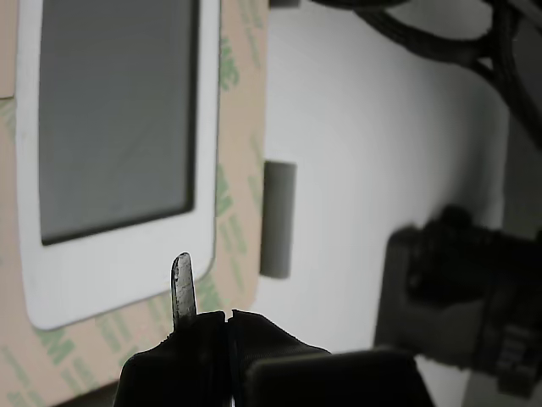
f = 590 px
foreground pick, the spot at column 332, row 245 vs the spot at column 178, row 186:
the spot at column 178, row 186
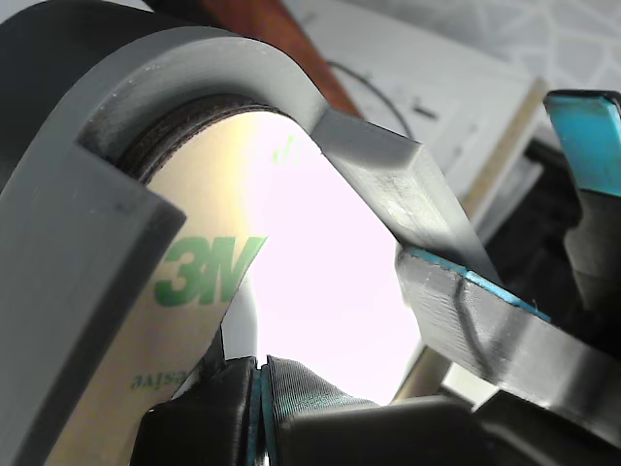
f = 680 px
foreground pick, the spot at column 142, row 331 vs the spot at column 587, row 139:
the spot at column 142, row 331
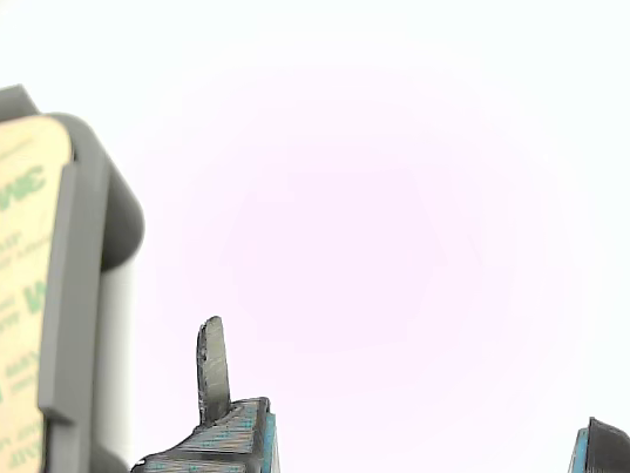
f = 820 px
foreground pick, the spot at column 167, row 47 vs the spot at column 22, row 468:
the spot at column 22, row 468
